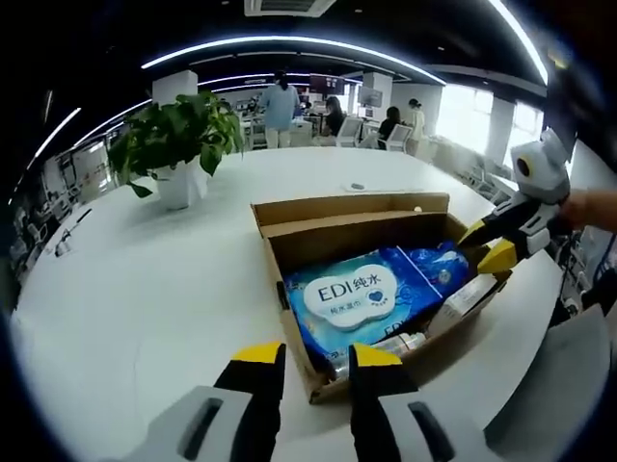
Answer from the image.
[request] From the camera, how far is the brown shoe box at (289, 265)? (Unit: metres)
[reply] Approx. 0.229 metres
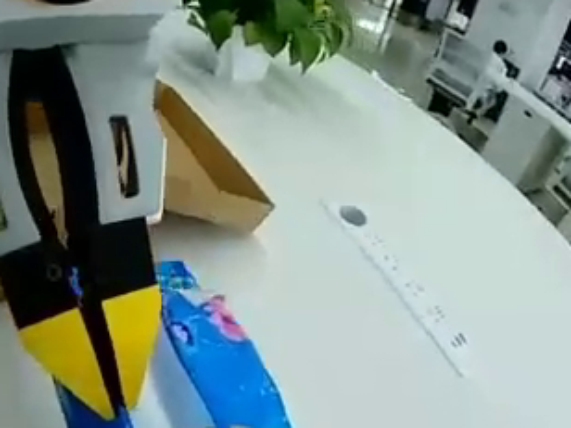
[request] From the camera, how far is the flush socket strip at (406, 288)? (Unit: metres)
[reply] Approx. 0.439 metres
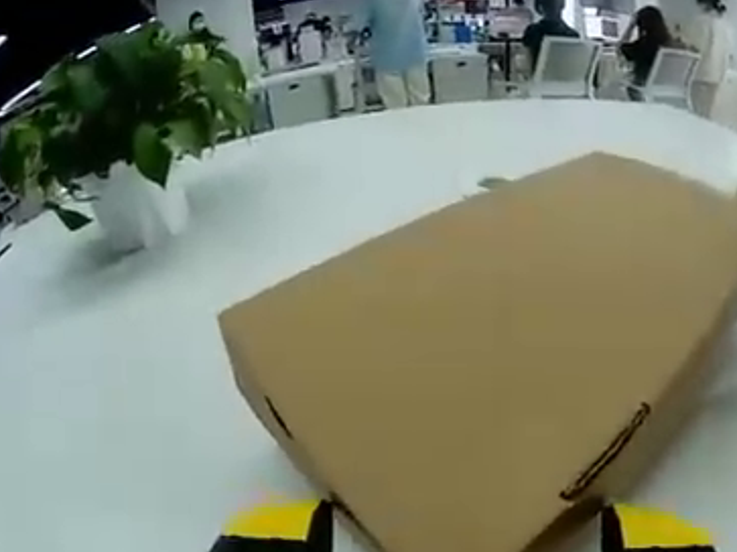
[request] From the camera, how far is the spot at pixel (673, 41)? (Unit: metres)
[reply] Approx. 2.047 metres
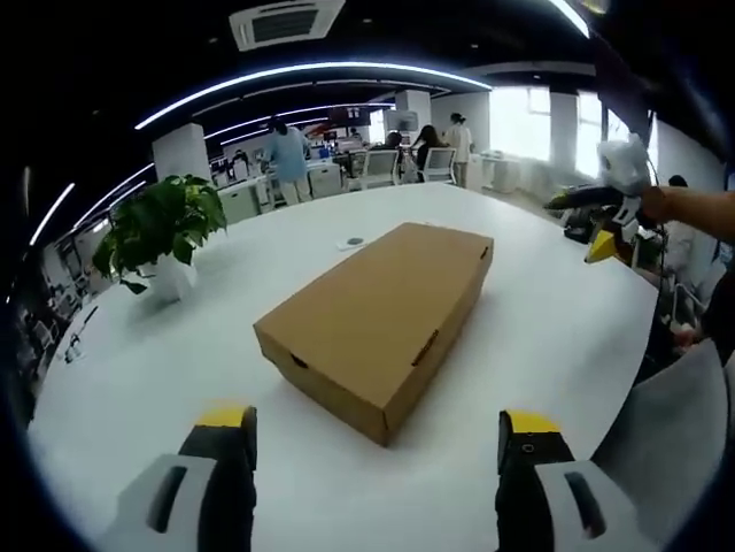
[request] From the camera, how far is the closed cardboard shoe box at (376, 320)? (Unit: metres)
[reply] Approx. 0.206 metres
